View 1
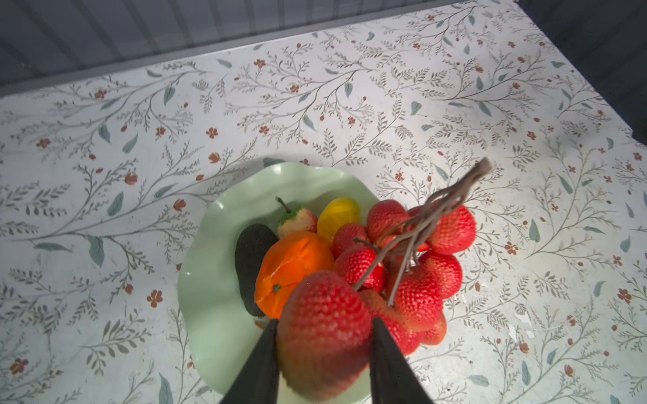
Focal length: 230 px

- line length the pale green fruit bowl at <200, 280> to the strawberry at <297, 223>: 10.7cm
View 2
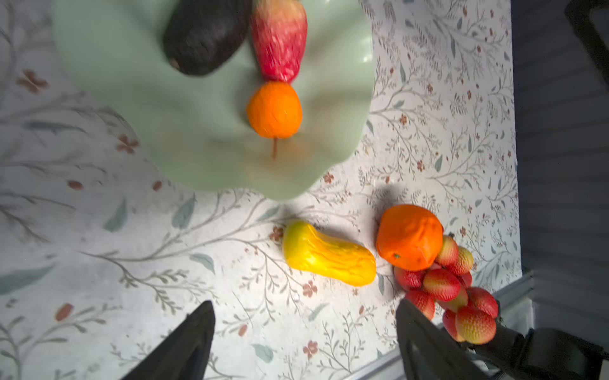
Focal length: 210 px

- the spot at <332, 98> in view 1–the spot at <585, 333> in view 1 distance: 46.4cm
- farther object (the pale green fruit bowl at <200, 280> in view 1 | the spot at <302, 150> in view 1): The spot at <302, 150> in view 1
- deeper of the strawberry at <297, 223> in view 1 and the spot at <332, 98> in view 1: The spot at <332, 98> in view 1
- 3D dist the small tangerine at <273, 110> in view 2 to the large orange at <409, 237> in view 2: 19.3cm
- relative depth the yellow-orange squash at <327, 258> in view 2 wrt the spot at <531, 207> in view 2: -34.2cm
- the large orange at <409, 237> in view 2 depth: 24.1cm
